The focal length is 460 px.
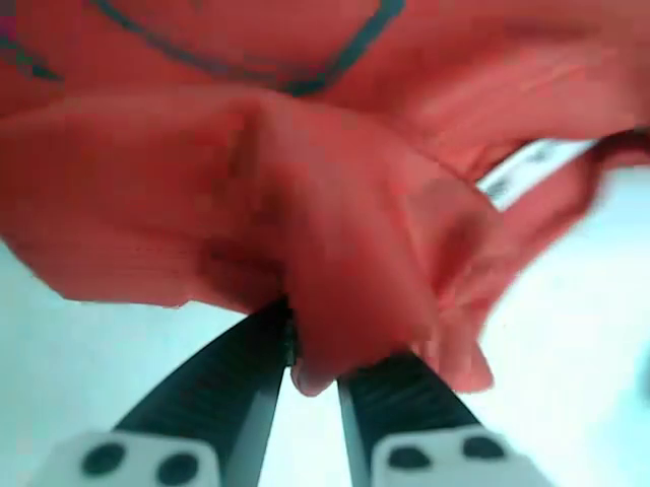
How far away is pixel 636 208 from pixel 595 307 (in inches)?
1.26

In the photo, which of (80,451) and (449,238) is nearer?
(80,451)

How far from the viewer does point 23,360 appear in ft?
0.496

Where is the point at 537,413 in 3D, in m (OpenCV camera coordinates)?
(0.068, 0.057, 0.153)

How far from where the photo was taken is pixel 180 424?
84mm

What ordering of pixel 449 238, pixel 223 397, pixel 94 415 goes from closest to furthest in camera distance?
pixel 223 397 < pixel 449 238 < pixel 94 415

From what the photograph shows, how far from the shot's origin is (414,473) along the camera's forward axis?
2.79 inches

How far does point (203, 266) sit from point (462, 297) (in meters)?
0.077

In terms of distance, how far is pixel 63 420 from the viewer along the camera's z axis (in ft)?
0.518

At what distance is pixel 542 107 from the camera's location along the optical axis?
121 mm

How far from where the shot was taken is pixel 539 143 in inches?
4.87

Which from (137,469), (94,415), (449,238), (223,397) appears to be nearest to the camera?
(137,469)

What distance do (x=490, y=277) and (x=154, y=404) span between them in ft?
0.308

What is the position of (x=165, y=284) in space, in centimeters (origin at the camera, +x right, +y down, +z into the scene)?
(-5.0, 1.2, 13.6)

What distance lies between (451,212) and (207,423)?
8.2cm

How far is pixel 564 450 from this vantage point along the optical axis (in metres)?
0.157

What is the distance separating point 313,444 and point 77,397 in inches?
3.20

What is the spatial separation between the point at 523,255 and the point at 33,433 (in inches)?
6.85

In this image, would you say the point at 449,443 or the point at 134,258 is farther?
the point at 134,258

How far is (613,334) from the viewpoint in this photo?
14.4 centimetres

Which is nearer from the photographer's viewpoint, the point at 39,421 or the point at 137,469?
the point at 137,469

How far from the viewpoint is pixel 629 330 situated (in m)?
0.143

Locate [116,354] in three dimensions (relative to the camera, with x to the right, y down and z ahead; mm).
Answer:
(-72, 36, 151)
